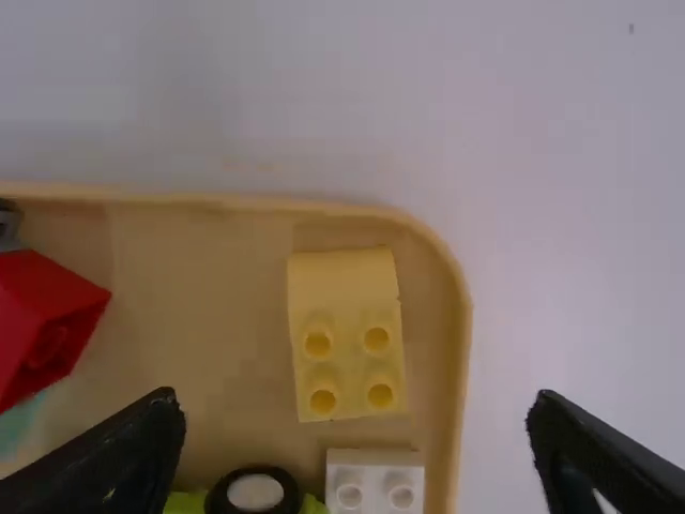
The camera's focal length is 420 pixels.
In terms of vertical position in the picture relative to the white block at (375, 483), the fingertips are further up.
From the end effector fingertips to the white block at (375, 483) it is 2 in.
